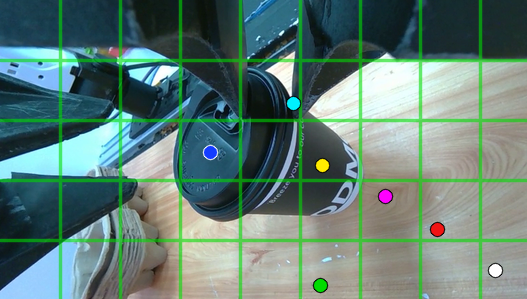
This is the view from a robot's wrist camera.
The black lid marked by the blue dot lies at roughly 16.1 cm from the camera.
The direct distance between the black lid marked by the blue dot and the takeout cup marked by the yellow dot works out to 6.5 cm.
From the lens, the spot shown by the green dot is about 22.0 cm away.
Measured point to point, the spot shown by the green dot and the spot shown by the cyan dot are 15.8 cm apart.
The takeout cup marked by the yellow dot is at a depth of 17.1 cm.
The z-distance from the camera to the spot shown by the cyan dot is 12.5 cm.
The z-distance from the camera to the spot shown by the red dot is 17.6 cm.
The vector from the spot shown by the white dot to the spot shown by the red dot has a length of 3.3 cm.
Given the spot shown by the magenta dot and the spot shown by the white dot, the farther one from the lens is the spot shown by the magenta dot.
